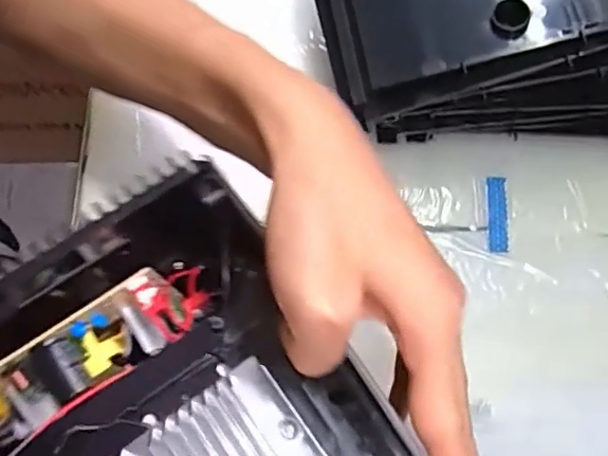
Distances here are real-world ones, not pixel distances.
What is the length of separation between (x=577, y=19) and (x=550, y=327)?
17.3 centimetres

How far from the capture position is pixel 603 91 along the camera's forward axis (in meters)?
0.335

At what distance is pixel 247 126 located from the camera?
0.231 metres

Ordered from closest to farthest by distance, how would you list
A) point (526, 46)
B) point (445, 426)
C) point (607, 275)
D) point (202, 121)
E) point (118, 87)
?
point (445, 426) < point (202, 121) < point (118, 87) < point (526, 46) < point (607, 275)

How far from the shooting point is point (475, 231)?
365 mm

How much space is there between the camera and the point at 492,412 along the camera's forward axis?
33.3cm

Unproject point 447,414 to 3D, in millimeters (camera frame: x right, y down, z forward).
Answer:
(50, 65, 202)

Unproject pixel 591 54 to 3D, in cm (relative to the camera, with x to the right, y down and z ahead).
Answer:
(15.5, -9.3, 31.6)

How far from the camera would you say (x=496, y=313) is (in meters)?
0.345

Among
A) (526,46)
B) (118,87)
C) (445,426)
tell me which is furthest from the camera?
(526,46)

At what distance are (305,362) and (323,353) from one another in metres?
0.010

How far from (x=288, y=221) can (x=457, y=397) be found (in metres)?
0.085

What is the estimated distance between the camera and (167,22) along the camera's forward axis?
0.258 meters

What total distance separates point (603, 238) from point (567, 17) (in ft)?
0.443

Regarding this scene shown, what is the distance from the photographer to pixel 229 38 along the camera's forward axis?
243 mm

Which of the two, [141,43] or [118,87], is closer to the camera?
[141,43]

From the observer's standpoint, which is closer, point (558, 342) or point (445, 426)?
point (445, 426)

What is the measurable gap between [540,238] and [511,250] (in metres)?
0.020

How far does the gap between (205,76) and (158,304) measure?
3.84 inches

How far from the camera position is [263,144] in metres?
0.221

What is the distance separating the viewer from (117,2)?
27.2 centimetres

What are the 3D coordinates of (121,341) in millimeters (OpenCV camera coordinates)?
(-85, 54, 291)

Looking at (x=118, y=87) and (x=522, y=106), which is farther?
(x=522, y=106)
